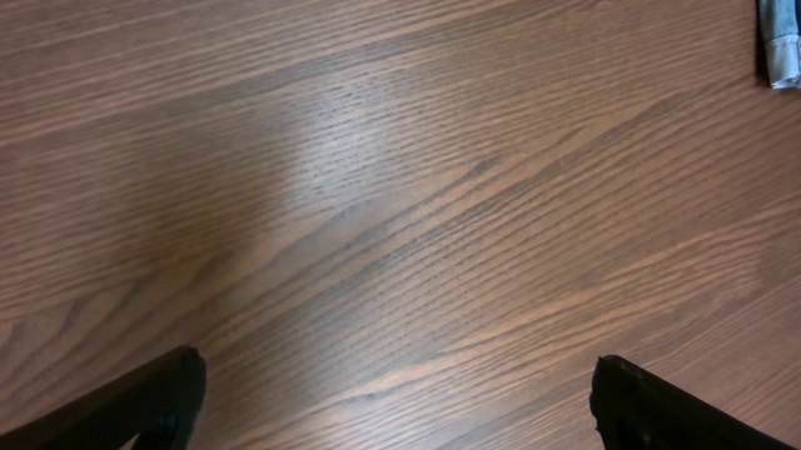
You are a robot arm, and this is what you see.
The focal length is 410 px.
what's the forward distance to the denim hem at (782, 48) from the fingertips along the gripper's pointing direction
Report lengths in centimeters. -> That'd be 28.5 centimeters.
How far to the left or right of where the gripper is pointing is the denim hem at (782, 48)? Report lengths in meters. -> Roughly 0.306 meters right for the denim hem at (782, 48).
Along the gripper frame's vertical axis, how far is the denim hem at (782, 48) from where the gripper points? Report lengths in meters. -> The up/down offset of the denim hem at (782, 48) from the tool axis, in the gripper's own frame, is 0.058 meters up.
